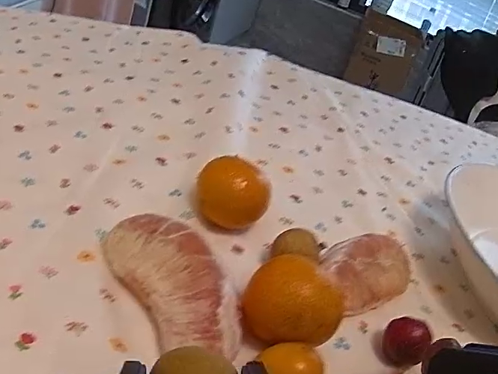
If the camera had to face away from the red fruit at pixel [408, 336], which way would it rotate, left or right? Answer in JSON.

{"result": "left"}

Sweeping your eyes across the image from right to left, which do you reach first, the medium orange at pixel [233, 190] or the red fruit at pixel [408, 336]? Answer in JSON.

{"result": "the red fruit"}

